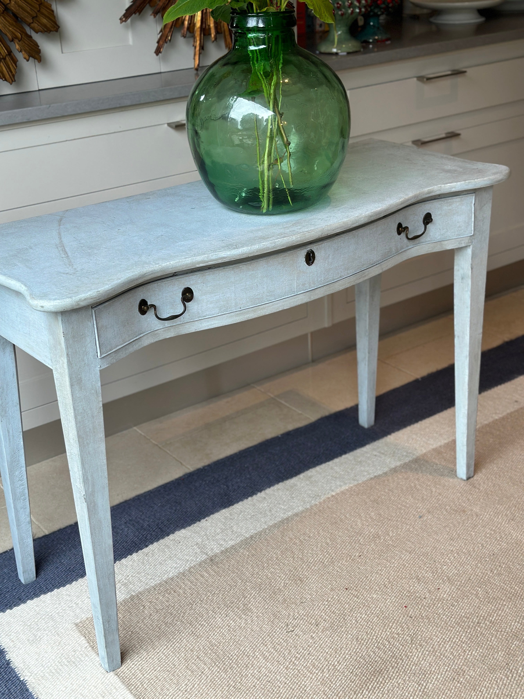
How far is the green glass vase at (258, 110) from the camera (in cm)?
118.7
